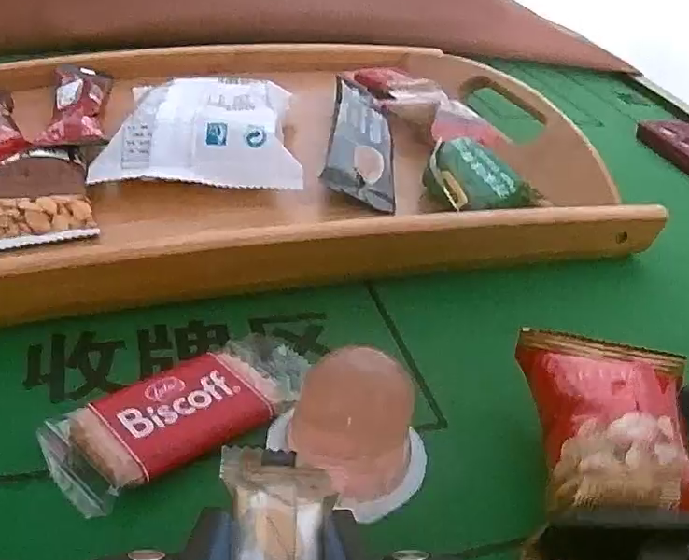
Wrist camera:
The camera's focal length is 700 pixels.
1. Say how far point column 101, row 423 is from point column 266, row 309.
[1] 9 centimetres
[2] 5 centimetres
1
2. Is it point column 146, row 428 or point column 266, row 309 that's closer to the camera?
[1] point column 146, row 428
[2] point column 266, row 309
1
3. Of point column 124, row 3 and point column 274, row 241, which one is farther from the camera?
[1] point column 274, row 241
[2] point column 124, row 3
2
